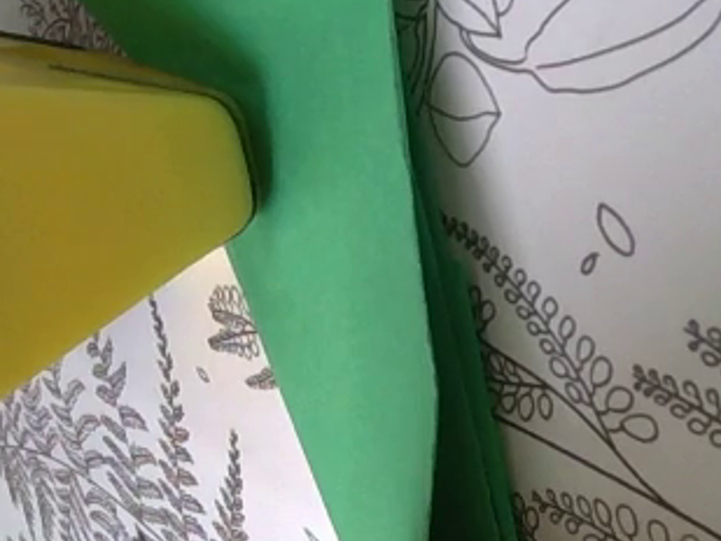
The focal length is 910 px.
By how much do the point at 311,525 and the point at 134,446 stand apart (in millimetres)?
57

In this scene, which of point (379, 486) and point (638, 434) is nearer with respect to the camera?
point (638, 434)

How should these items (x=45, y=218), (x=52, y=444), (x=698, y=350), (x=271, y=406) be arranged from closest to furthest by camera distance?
1. (x=698, y=350)
2. (x=45, y=218)
3. (x=271, y=406)
4. (x=52, y=444)

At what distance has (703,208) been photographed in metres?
0.063

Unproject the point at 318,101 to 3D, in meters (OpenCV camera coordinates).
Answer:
(-0.004, -0.017, 0.092)

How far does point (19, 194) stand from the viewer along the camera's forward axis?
0.289 feet

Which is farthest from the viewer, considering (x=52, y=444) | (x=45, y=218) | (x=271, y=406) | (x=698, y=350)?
(x=52, y=444)

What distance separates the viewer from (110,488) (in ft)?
0.592

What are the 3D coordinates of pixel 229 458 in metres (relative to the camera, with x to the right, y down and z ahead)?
(-0.019, 0.027, 0.134)

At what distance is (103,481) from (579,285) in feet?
0.440

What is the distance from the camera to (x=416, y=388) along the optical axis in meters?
0.087

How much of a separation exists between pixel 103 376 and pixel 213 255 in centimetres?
5.7

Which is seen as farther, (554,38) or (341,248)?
(341,248)

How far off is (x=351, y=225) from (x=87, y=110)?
2.8 cm

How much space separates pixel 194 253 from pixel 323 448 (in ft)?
0.089

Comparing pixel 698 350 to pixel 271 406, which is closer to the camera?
pixel 698 350

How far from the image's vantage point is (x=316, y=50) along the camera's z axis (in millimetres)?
90

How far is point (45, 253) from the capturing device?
0.090 m

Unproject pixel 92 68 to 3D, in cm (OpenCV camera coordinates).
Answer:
(-3.1, -2.3, 10.7)

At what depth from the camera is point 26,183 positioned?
88mm

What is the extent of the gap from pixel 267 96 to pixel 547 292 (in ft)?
0.132

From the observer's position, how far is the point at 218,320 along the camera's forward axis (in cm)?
12.8

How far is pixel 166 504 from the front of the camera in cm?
15.8
